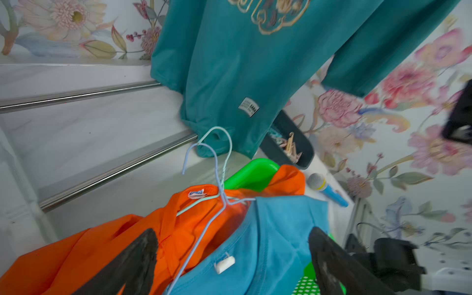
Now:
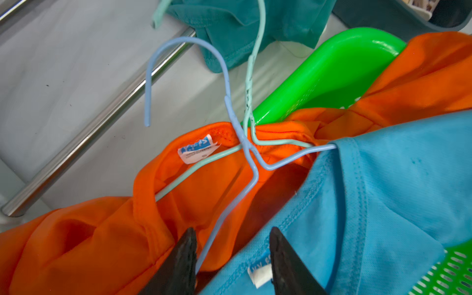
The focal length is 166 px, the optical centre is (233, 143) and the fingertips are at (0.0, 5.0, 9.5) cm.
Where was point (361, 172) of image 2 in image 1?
[265, 212]
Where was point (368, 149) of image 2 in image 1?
[267, 202]
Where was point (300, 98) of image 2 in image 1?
[242, 182]
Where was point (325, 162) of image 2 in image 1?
[252, 208]
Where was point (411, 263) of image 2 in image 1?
[286, 260]
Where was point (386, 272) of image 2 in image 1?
[276, 264]
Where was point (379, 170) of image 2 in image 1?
[272, 213]
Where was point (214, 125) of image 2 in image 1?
[206, 185]
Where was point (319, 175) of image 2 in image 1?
[249, 216]
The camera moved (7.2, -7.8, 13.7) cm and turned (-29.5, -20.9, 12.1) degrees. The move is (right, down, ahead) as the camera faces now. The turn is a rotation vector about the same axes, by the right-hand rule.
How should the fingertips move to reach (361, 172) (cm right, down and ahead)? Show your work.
Same point in image 1: (265, 212)
Lens distortion: small, but non-square pixels can throw off triangulation
Estimated depth ≈ 11.8 cm
Right of the camera ≈ 9.1 cm
Down from the camera ≈ 1.9 cm
From the fingertips = (right, down, depth) - fingertips = (9.1, 1.9, 11.8) - (0.0, 5.0, 9.5) = (9.1, -3.1, 2.3) cm
Would the fingertips close on that exact spot? no
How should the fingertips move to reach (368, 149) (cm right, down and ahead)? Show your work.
Same point in image 1: (267, 202)
Lens distortion: small, but non-square pixels can throw off triangulation
Estimated depth ≈ 11.8 cm
Right of the camera = (x - centre x) × depth / focal length = (368 - 233) × 11.8 / 166 = 9.6 cm
Down from the camera = (y - centre y) × depth / focal length = (149 - 143) × 11.8 / 166 = 0.4 cm
From the fingertips = (right, down, depth) - fingertips = (9.6, 0.4, 11.8) - (0.0, 5.0, 9.5) = (9.6, -4.6, 2.3) cm
Would the fingertips close on that exact spot? no
